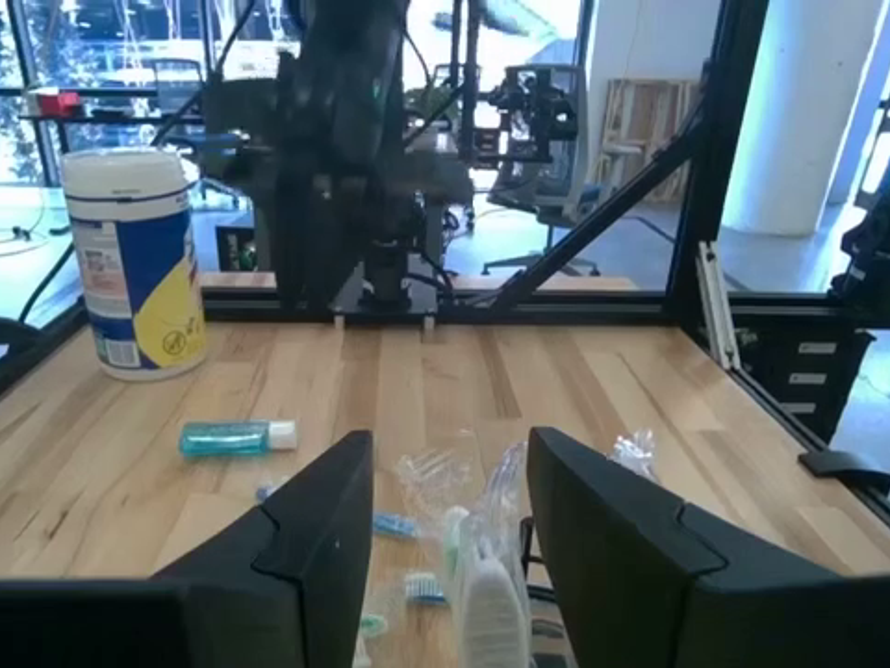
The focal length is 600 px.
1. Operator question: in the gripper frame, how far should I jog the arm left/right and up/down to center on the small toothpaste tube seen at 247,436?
13.5 cm to the left; 18.0 cm down
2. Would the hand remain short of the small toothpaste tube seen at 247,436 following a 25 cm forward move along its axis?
yes
